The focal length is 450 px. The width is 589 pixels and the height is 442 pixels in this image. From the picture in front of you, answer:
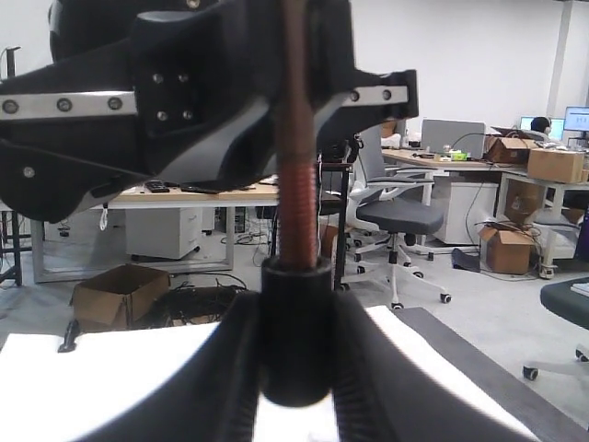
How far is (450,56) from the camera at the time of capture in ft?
15.722

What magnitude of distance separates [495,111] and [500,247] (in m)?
2.278

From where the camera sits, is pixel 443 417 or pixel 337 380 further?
pixel 337 380

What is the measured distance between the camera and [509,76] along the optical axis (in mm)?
4856

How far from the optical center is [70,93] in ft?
0.474

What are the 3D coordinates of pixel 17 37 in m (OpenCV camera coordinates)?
(-1.980, -1.164, 3.232)

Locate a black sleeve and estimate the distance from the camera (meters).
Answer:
(294,332), 0.103 meters

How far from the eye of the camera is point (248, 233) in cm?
366.3

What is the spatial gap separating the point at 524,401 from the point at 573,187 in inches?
114.65

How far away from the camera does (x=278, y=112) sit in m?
0.101

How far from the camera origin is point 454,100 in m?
4.891

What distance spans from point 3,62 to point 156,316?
5.022ft

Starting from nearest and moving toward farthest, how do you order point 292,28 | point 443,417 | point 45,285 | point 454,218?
1. point 443,417
2. point 292,28
3. point 45,285
4. point 454,218

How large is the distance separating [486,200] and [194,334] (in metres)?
3.406

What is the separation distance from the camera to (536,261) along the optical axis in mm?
3267

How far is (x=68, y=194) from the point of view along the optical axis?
0.576ft

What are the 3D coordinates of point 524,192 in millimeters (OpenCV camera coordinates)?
(1750, -58, 3469)

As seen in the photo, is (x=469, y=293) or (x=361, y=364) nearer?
(x=361, y=364)
